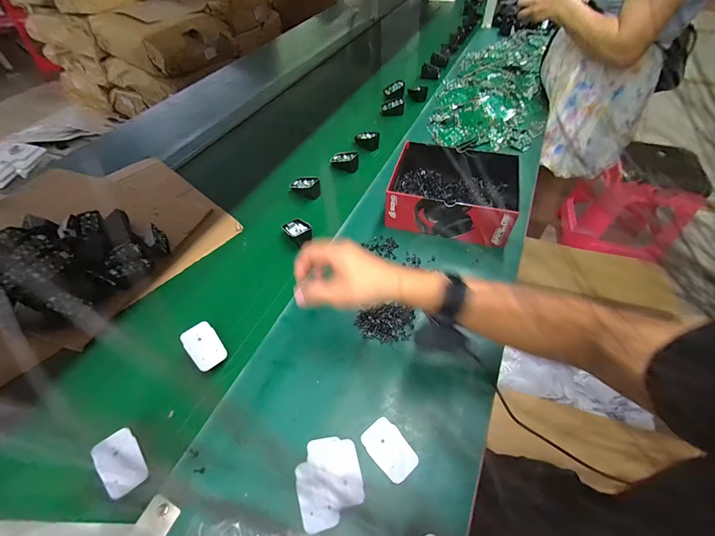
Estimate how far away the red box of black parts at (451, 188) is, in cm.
67.5
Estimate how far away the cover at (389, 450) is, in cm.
40.8
